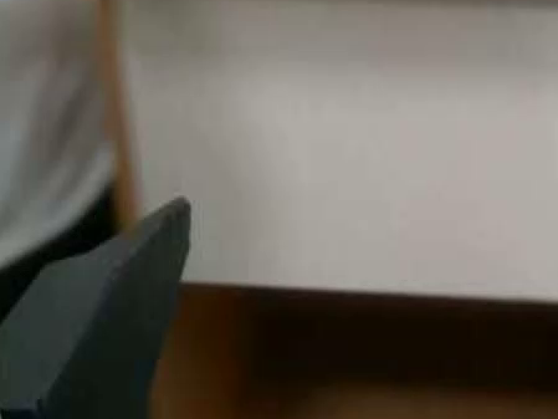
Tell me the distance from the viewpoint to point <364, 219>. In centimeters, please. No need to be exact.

34

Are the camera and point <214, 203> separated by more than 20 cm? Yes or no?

Yes

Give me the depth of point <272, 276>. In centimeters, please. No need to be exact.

37

